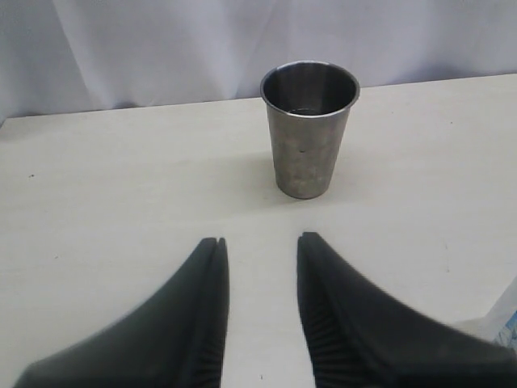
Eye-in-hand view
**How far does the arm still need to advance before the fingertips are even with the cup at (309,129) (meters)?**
Approx. 0.235 m.

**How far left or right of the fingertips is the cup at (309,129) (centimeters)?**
Close to 4.4 cm to the right.

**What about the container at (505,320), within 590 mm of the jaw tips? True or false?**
True.

